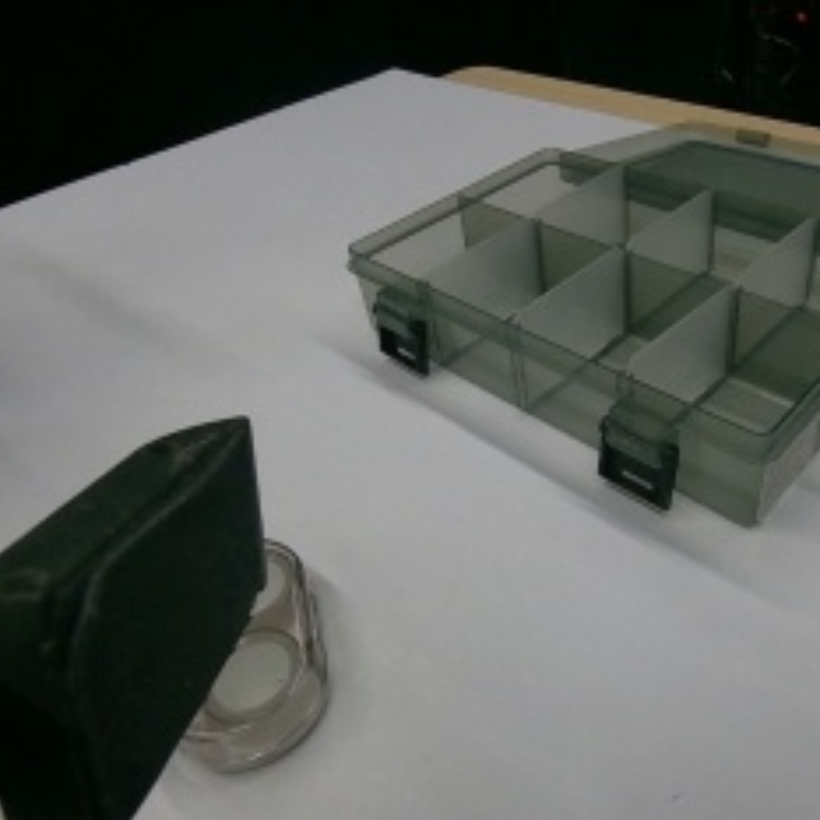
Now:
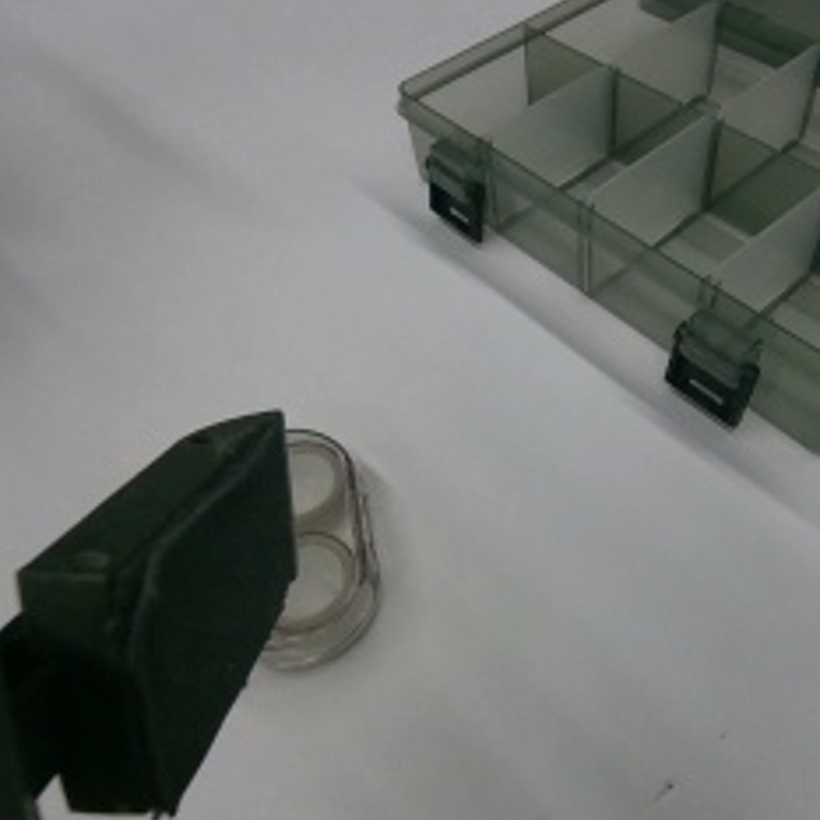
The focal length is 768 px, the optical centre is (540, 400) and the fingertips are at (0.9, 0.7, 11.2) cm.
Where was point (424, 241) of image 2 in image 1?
[374, 378]
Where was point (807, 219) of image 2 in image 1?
[710, 322]
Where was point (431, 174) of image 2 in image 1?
[378, 318]
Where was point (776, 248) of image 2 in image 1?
[685, 345]
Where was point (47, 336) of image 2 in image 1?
[12, 484]
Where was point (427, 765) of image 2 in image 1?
out of view
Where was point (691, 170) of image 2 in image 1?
[610, 297]
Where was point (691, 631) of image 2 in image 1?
[639, 700]
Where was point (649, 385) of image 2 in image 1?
[585, 481]
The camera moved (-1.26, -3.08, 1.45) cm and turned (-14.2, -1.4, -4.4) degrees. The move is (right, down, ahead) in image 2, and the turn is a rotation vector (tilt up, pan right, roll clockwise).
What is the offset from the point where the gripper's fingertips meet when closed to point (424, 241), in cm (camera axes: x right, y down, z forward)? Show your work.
Match in image 1: (374, 378)
Lens distortion: small
Without the rotation = (374, 378) rotated by (14.2, 1.4, 4.4) degrees = (397, 170)
Shift in y = 170 - 241 = -71 px
Pixels from centre = 170 - 400 = -230 px
Depth = (focal length * move down - pixels from centre * move ahead) / shift = (768 * (-3.08) - (-230) * 1.45) / (-71) = (-2365.44 - (-333.5)) / (-71) = -2031.94 / (-71) = 28.6 cm
Right of the camera = (x - centre x) * depth / focal length = (424 - 540) * 28.6 / 768 = -4.3 cm
Down from the camera = (y - centre y) * depth / focal length = (241 - 400) * 28.6 / 768 = -5.9 cm
Offset = (right, down, depth) - fingertips = (-4.3, -5.9, 28.6) - (0.9, 0.7, 11.2) = (-5.2, -6.6, 17.4) cm
Between the fingers? no
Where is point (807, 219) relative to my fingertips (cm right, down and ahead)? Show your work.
Match in image 1: (710, 322)
Lens distortion: small
Without the rotation = (710, 322) rotated by (14.2, 1.4, 4.4) degrees = (754, 135)
Shift in y = 135 - 219 = -84 px
Pixels from centre = 135 - 400 = -265 px
Depth = (focal length * move down - pixels from centre * move ahead) / shift = (768 * (-3.08) - (-265) * 1.45) / (-84) = (-2365.44 - (-384.25)) / (-84) = -1981.19 / (-84) = 23.6 cm
Right of the camera = (x - centre x) * depth / focal length = (807 - 540) * 23.6 / 768 = 8.2 cm
Down from the camera = (y - centre y) * depth / focal length = (219 - 400) * 23.6 / 768 = -5.6 cm
Offset = (right, down, depth) - fingertips = (8.2, -5.6, 23.6) - (0.9, 0.7, 11.2) = (7.3, -6.3, 12.4) cm
Between the fingers? no
